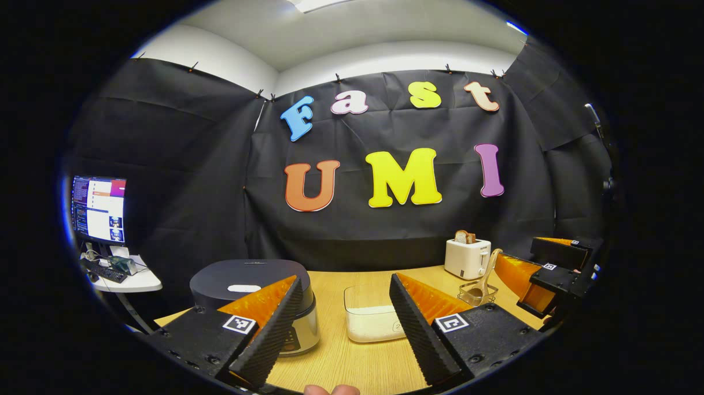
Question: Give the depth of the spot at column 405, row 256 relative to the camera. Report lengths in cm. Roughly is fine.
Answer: 75

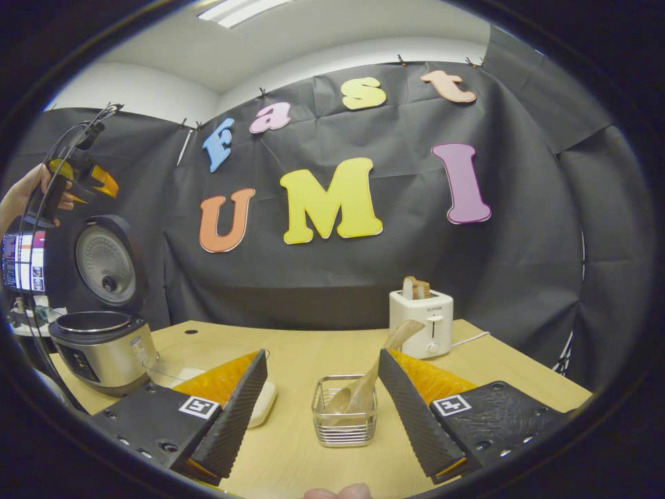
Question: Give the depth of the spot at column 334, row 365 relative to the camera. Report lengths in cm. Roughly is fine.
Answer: 46

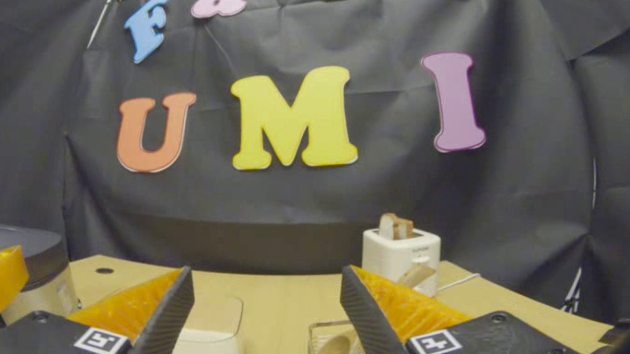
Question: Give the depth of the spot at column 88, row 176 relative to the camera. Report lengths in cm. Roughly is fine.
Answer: 89

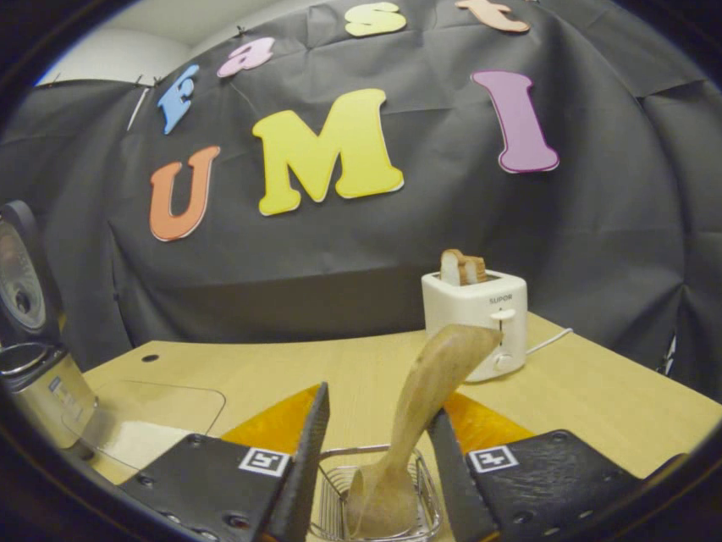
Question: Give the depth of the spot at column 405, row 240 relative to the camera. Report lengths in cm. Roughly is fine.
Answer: 56

